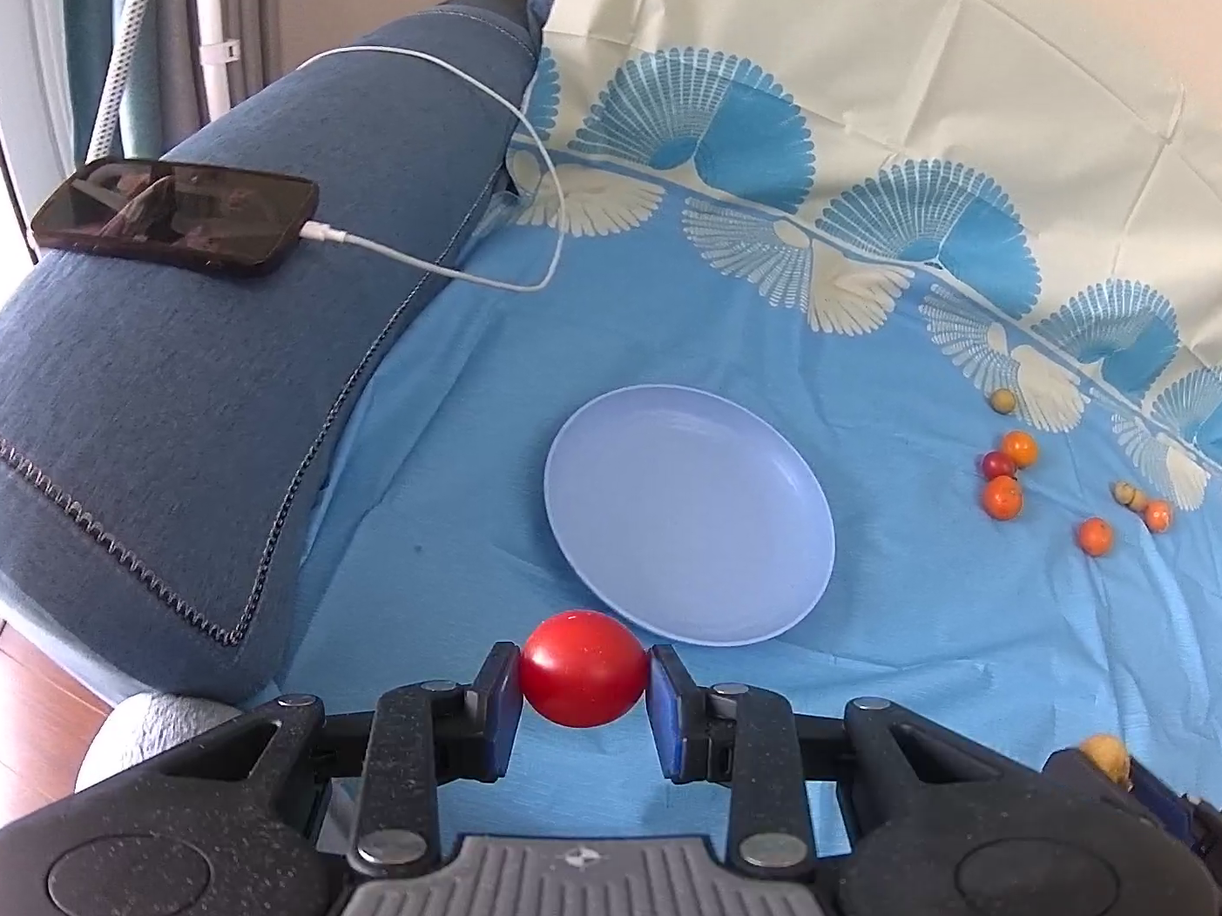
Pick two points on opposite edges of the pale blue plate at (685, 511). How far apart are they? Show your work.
True size ≈ 19.5 cm
Edge pixels: (556, 435), (821, 595)
Size in the image = √((821 - 556)² + (595 - 435)²) = 310 px
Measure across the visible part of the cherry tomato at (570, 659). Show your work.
True size ≈ 2.6 cm
Edge pixels: (538, 626), (624, 713)
Size in the image = √((624 - 538)² + (713 - 626)²) = 122 px
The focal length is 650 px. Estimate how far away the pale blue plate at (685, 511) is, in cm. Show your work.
Depth = focal length × true size / size in the image = 650 × 19.5 / 310 = 40.9 cm
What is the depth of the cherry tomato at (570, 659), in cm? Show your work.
Depth = focal length × true size / size in the image = 650 × 2.6 / 122 = 13.9 cm
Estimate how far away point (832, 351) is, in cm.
55.3
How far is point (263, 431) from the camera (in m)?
0.287
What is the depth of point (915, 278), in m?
0.599
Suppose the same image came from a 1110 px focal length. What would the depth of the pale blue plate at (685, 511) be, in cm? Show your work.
Depth = focal length × true size / size in the image = 1110 × 19.5 / 310 = 69.8 cm
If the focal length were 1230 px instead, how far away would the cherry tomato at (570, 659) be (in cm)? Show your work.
Depth = focal length × true size / size in the image = 1230 × 2.6 / 122 = 26.2 cm
